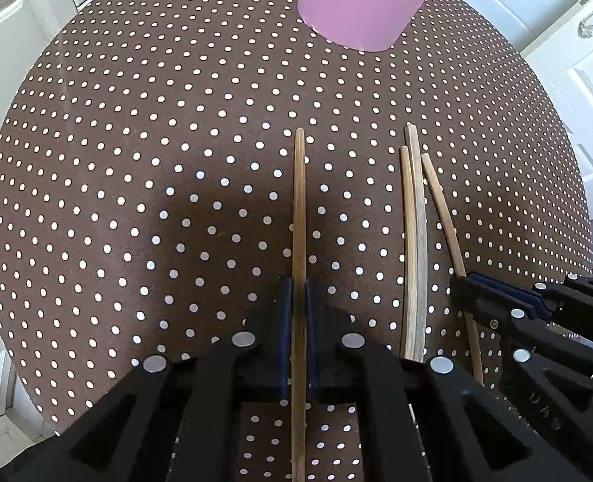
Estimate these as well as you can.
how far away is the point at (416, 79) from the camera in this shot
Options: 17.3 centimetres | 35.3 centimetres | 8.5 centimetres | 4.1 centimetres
17.3 centimetres
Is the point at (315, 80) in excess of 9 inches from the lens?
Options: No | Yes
No
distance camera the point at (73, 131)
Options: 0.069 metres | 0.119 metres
0.119 metres
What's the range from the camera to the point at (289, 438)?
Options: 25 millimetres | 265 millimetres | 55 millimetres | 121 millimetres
121 millimetres
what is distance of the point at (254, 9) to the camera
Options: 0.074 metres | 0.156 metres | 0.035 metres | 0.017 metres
0.156 metres
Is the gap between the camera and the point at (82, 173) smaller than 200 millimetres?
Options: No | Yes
Yes
